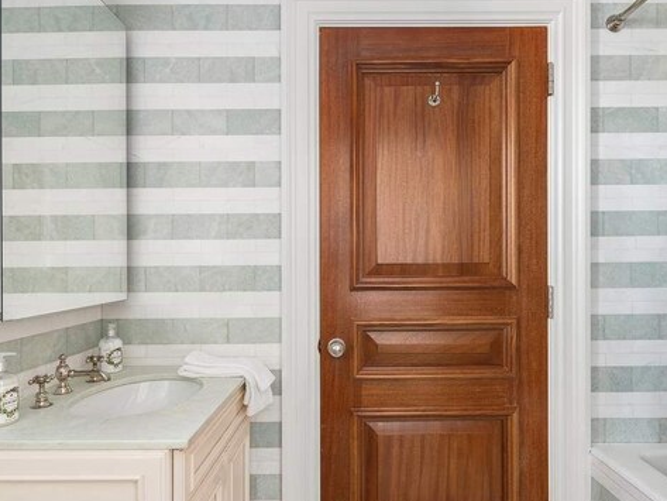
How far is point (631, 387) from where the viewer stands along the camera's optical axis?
1.75m

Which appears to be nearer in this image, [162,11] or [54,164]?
[54,164]

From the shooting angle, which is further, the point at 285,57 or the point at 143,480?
the point at 285,57

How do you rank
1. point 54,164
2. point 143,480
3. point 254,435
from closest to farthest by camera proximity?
point 143,480 → point 54,164 → point 254,435

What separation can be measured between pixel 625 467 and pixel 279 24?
1.85m

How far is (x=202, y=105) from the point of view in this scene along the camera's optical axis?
6.10 feet

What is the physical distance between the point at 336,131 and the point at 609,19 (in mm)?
1014

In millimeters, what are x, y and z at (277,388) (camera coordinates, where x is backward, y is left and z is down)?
(-1827, 193, 481)

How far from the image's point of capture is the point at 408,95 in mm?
1826

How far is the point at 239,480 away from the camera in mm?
1676

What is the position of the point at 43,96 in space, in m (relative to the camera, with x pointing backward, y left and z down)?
(-1.50, 0.78, -0.41)

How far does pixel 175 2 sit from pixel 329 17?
0.53 m

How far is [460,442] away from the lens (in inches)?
69.8

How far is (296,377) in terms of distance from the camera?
5.90 feet

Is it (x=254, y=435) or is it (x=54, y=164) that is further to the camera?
(x=254, y=435)

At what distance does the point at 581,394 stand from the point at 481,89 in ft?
3.66

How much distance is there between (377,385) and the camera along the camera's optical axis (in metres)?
1.80

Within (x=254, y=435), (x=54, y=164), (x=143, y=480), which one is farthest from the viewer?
(x=254, y=435)

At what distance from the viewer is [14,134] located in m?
1.40

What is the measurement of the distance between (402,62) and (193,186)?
32.9 inches

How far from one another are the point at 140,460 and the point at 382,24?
152 centimetres

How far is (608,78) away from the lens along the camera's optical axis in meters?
1.78

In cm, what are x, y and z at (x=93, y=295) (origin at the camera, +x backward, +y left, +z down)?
(-167, 73, 14)
